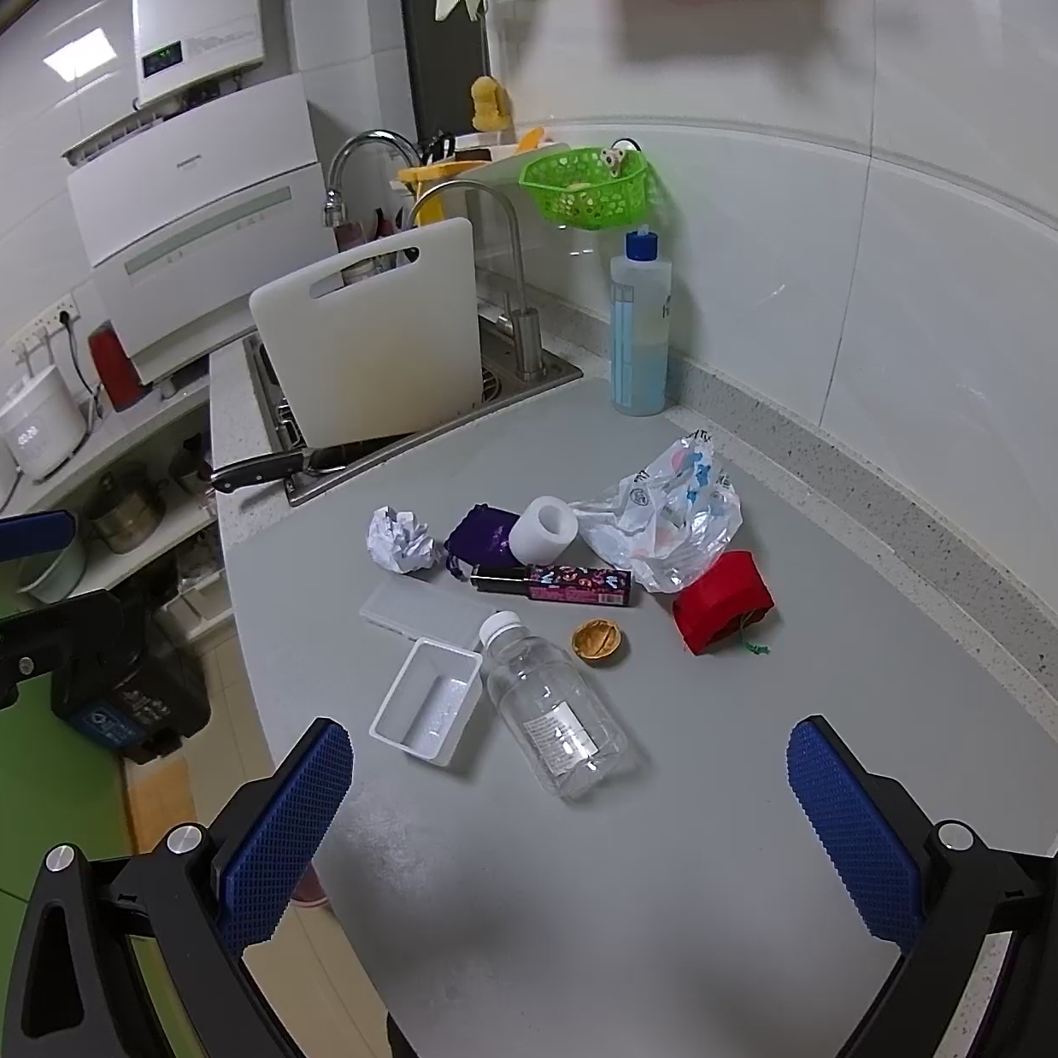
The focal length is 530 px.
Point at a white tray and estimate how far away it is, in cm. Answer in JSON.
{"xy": [430, 703], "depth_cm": 36.6}
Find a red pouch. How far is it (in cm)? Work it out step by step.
Position in the image: (720, 602)
Edge pixels: (676, 624), (761, 575)
Size in pixels = sqrt((761 - 676)^2 + (624 - 575)^2) = 98 px
Real size ≈ 7.2 cm
Distance from the camera = focal length * real size / size in pixels = 530 * 7.2 / 98 = 38.9 cm
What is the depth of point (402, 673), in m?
0.372
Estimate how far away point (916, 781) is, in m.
0.296
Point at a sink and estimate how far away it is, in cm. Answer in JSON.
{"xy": [532, 376], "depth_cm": 66.1}
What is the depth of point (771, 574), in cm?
42.5
